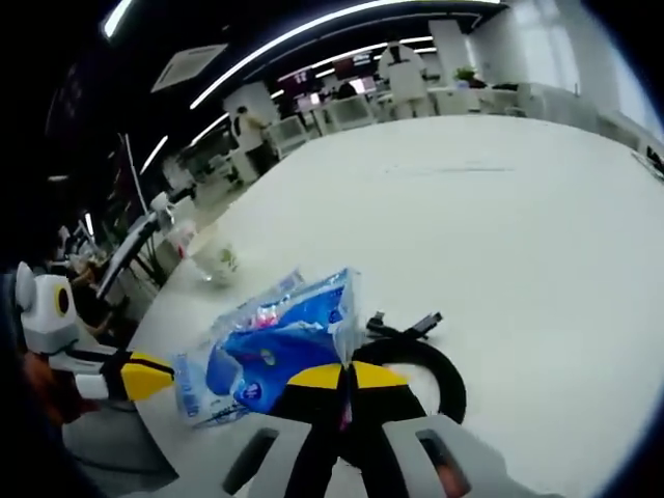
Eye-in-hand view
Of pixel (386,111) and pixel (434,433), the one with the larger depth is pixel (386,111).
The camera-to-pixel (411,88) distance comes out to 1.82 meters.
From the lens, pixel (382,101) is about 2.37 meters away.
